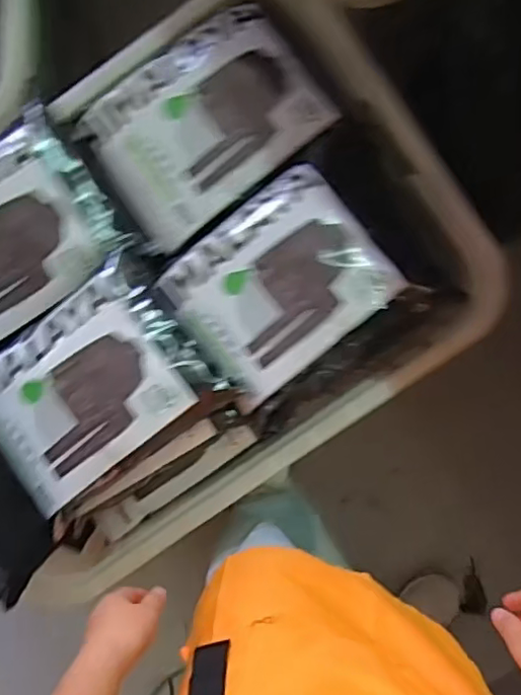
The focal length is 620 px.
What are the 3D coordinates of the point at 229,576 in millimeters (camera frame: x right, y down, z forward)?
(-35, 257, 679)

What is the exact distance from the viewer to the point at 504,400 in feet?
4.74

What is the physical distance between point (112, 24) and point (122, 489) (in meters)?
0.76

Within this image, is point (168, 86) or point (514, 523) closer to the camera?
point (168, 86)

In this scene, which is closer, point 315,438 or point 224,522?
point 315,438

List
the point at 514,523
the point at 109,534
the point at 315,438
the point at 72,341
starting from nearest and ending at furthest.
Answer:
the point at 72,341
the point at 315,438
the point at 109,534
the point at 514,523

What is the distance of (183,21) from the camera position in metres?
0.85

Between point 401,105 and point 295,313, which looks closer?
point 295,313

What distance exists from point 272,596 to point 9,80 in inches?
29.65

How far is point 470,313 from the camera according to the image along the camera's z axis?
2.867 ft

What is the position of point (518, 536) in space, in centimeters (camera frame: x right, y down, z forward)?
(59.1, 43.6, 144.4)

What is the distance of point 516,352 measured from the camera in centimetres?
141.9

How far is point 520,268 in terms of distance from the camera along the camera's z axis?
137.8 centimetres

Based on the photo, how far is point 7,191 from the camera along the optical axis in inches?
30.72

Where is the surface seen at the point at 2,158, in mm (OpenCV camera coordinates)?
(-326, -238, 789)

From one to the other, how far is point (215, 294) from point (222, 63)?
0.29 meters

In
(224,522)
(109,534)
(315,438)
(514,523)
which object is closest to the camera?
(315,438)

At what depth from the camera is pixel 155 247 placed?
844 millimetres

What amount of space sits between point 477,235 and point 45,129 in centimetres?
58.7

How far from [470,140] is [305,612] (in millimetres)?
613

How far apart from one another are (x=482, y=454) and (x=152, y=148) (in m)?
1.06

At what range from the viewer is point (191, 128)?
2.651ft

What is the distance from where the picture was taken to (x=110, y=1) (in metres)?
1.05
